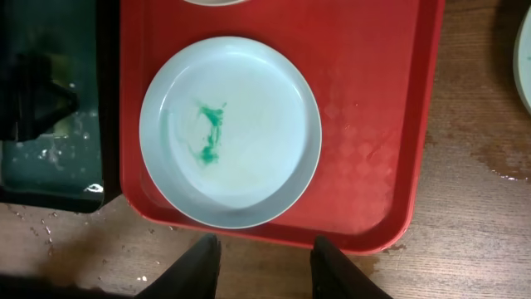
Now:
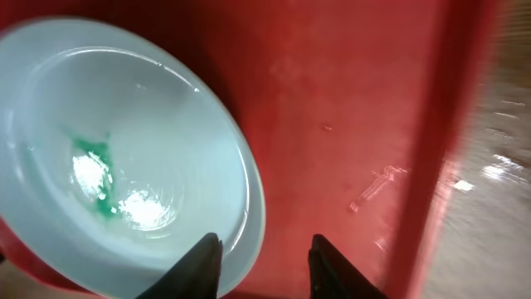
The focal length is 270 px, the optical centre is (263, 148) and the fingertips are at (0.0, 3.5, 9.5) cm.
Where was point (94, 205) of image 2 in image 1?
[200, 153]
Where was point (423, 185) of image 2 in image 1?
[410, 139]
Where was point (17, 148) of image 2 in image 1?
[161, 114]
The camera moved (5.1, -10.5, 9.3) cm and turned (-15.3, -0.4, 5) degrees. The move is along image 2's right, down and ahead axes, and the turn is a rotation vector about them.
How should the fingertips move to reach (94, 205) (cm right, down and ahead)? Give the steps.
Same point in image 1: (200, 153)
Lens distortion: small
With the camera's turn undone = (200, 153) rotated by (15.3, 0.4, -5) degrees = (198, 85)
Parallax in y = 85 - 205 = -120 px
Pixels from centre = 85 - 148 = -63 px
Depth = (focal length · move down - pixels from centre · move ahead) / parallax = (270 · (-10.5) - (-63) · 9.3) / (-120) = (-2835 - (-585.9)) / (-120) = -2249.1 / (-120) = 18.7 cm
Right of the camera = (x - centre x) · depth / focal length = (94 - 263) · 18.7 / 270 = -11.7 cm
Down from the camera = (y - centre y) · depth / focal length = (205 - 148) · 18.7 / 270 = 3.9 cm
From the fingertips = (right, down, depth) - fingertips = (-11.7, 3.9, 18.7) - (0.0, 3.5, 9.5) = (-11.7, 0.4, 9.2) cm
Between the fingers? no
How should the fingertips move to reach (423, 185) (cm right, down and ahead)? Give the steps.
Same point in image 1: (410, 139)
Lens distortion: small
With the camera's turn undone = (410, 139) rotated by (15.3, 0.4, -5) degrees = (416, 50)
Parallax in y = 50 - 185 = -135 px
Pixels from centre = 50 - 148 = -98 px
Depth = (focal length · move down - pixels from centre · move ahead) / parallax = (270 · (-10.5) - (-98) · 9.3) / (-135) = (-2835 - (-911.4)) / (-135) = -1923.6 / (-135) = 14.2 cm
Right of the camera = (x - centre x) · depth / focal length = (423 - 263) · 14.2 / 270 = 8.4 cm
Down from the camera = (y - centre y) · depth / focal length = (185 - 148) · 14.2 / 270 = 1.9 cm
From the fingertips = (right, down, depth) - fingertips = (8.4, 1.9, 14.2) - (0.0, 3.5, 9.5) = (8.4, -1.6, 4.7) cm
Between the fingers? no
